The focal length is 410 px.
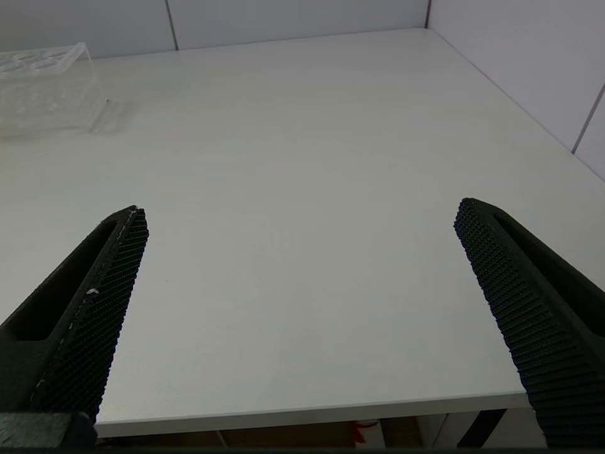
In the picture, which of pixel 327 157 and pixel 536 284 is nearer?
pixel 536 284

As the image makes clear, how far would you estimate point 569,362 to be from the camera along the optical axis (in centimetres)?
7.9

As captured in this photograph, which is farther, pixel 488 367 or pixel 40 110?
pixel 40 110

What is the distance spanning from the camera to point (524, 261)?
0.317 feet

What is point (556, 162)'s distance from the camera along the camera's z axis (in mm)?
406

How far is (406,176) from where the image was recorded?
0.40m

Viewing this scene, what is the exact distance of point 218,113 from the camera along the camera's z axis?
0.50 meters

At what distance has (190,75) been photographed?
23.49 inches

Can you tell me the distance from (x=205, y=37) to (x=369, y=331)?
23.69 inches

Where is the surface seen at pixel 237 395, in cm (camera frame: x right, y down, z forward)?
(-3.9, 10.1, 24.3)

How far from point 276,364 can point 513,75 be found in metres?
0.44

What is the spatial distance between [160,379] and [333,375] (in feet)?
0.35

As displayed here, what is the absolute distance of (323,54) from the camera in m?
0.63

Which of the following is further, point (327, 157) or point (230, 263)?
point (327, 157)

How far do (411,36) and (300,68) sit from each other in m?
0.21

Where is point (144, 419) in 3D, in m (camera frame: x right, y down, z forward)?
(-0.093, 0.113, 0.230)

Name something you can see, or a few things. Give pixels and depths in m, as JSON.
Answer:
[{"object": "rack", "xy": [20, 88], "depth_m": 0.443}]

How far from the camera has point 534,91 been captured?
1.526ft
